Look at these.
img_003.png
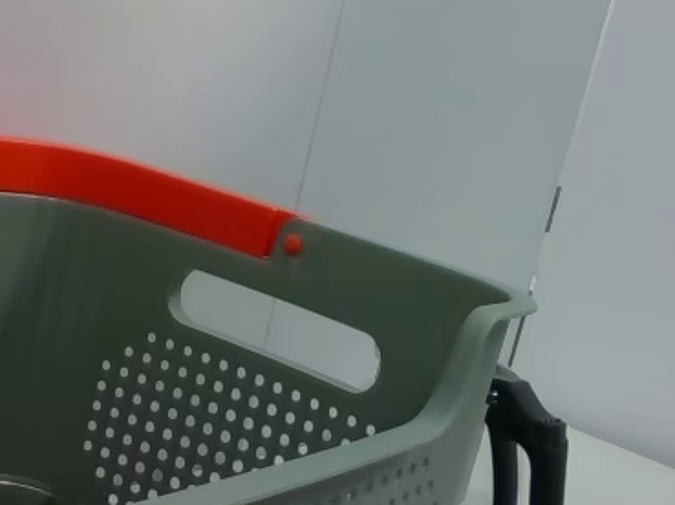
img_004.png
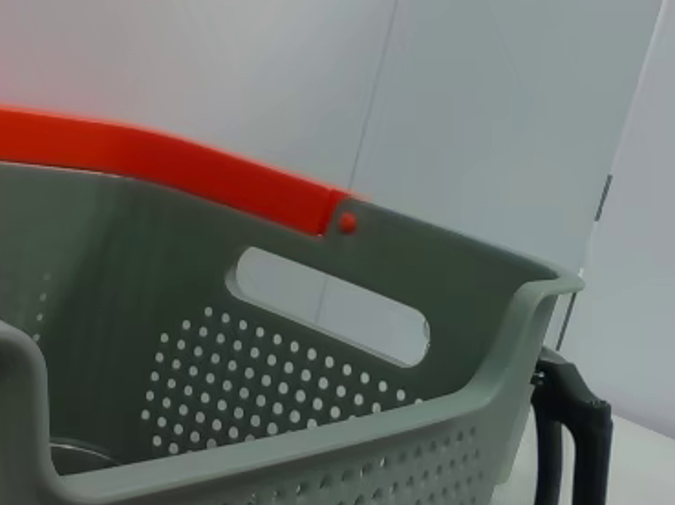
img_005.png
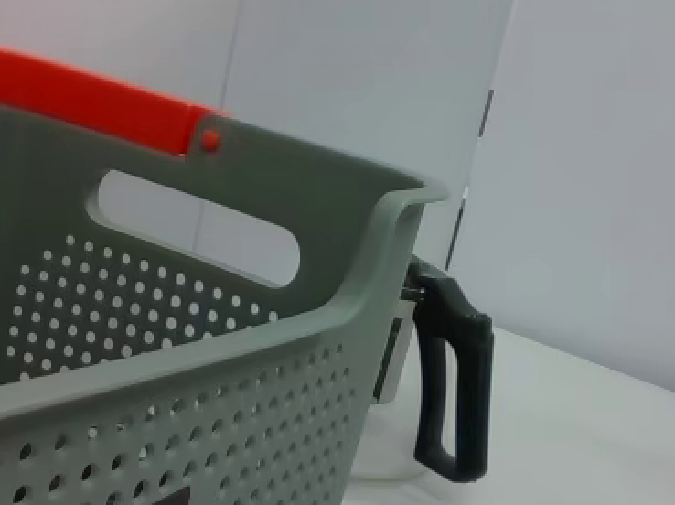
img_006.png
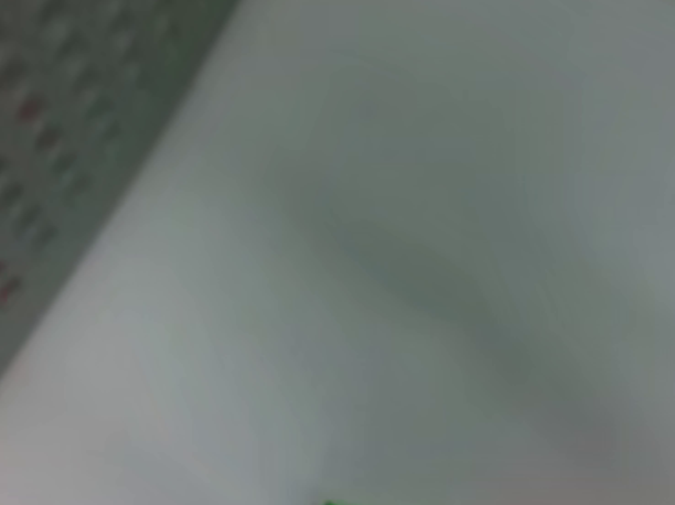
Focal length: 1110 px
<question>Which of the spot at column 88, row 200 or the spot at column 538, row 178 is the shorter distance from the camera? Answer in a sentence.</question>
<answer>Comparing how far the spot at column 88, row 200 and the spot at column 538, row 178 are from the camera, the nearer is the spot at column 88, row 200.</answer>
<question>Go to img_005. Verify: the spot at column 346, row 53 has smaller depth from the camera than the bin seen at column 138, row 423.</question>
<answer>No</answer>
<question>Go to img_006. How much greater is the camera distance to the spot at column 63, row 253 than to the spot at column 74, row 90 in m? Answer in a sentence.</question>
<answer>The distance from the camera to the spot at column 63, row 253 exceeds that to the spot at column 74, row 90 by 0.032m.</answer>
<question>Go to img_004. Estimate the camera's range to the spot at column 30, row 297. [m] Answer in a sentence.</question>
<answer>Seen from the camera, the spot at column 30, row 297 lies at a depth of 0.519m.</answer>
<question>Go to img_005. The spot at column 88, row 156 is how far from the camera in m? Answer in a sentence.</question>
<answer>In camera coordinates, the spot at column 88, row 156 has a depth of 0.502m.</answer>
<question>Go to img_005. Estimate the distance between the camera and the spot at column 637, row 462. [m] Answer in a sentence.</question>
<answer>In camera coordinates, the spot at column 637, row 462 has a depth of 0.745m.</answer>
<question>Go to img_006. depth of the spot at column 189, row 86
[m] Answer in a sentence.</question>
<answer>From where the picture was taken, the spot at column 189, row 86 is about 0.225m away.</answer>
